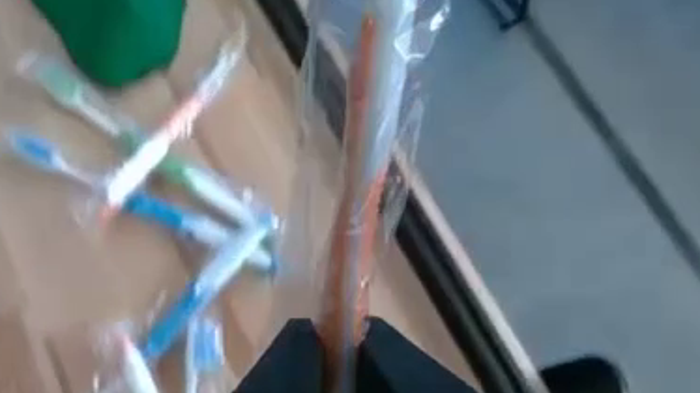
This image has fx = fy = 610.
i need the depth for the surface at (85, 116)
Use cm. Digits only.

37.7

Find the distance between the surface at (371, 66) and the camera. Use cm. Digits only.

6.9

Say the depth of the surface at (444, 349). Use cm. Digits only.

39.4

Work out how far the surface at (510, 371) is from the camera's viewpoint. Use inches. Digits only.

15.5

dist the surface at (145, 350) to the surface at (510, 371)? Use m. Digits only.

0.228

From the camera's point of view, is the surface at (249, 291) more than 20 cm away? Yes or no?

Yes.

